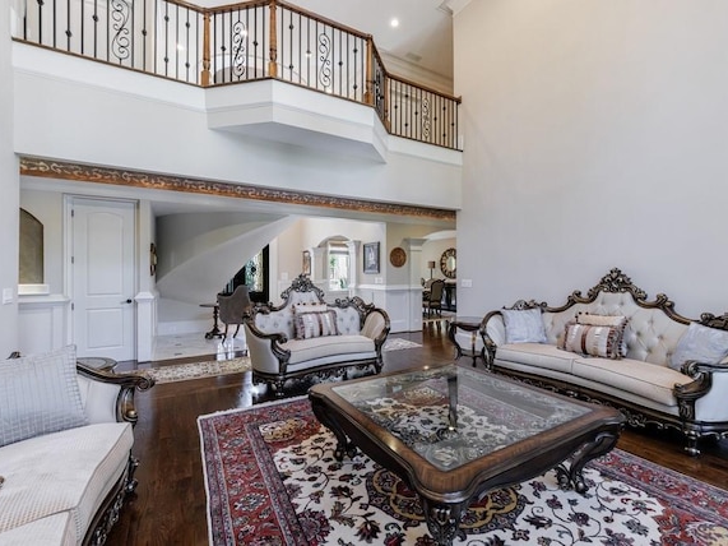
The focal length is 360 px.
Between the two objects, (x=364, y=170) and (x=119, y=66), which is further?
(x=364, y=170)

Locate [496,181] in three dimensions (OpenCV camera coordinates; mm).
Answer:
(1942, -1328, 5187)

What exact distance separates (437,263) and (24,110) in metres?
11.6

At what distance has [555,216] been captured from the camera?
445 centimetres

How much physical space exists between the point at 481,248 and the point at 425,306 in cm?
587

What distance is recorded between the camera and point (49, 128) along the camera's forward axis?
11.0ft

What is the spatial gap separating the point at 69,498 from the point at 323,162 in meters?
4.08

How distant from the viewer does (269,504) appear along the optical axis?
2004 mm

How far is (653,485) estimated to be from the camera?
2.07 m

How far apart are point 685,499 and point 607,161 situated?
10.9 ft

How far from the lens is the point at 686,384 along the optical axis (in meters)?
2.49

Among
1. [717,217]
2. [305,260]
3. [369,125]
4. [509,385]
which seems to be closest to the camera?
[509,385]

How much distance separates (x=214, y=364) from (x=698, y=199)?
19.2 feet

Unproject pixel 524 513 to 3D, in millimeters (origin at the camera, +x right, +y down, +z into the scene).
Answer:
(842, 1255, 1852)

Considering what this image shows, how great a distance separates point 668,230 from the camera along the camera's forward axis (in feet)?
11.2

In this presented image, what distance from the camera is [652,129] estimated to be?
3.53m

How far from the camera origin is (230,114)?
3.95 meters

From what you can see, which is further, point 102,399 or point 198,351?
point 198,351

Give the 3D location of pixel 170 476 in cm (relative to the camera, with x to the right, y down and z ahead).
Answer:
(-119, 126, 231)

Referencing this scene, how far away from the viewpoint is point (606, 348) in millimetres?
3338

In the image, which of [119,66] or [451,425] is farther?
[119,66]

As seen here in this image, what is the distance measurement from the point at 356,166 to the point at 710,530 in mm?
4572

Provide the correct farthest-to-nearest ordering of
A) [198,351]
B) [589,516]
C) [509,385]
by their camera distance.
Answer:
1. [198,351]
2. [509,385]
3. [589,516]
